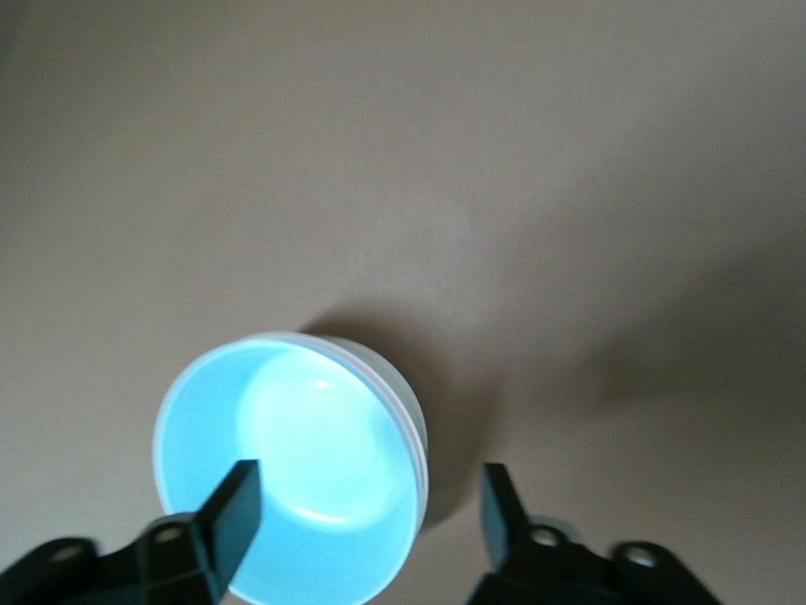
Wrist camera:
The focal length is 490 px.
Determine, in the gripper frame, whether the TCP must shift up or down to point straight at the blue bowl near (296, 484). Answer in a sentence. Move the gripper down.
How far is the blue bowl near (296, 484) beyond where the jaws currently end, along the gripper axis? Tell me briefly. Around 0.08 metres to go.
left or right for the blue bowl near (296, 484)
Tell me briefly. The blue bowl near (296, 484)? left.
